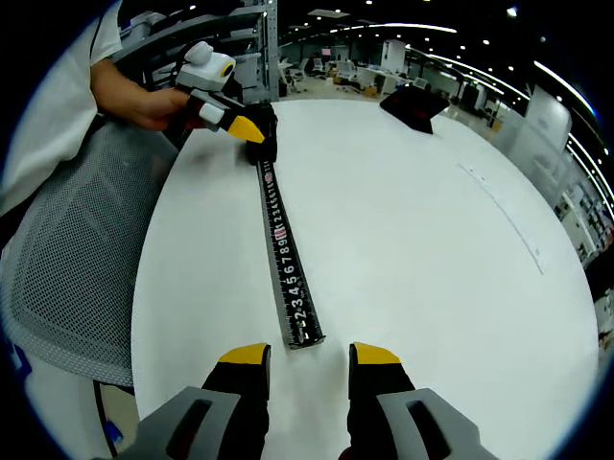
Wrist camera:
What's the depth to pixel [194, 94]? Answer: 7.0 in.
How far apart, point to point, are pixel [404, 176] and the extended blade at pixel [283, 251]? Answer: 8.7 in.
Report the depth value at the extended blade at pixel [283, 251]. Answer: 6.8 in.
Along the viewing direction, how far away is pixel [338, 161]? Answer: 11.2 in.
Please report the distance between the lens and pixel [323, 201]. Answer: 9.0 in.
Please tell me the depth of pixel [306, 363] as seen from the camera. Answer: 5.2 in.
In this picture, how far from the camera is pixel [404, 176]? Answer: 10.7 in.
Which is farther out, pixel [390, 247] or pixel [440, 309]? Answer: Pixel [390, 247].
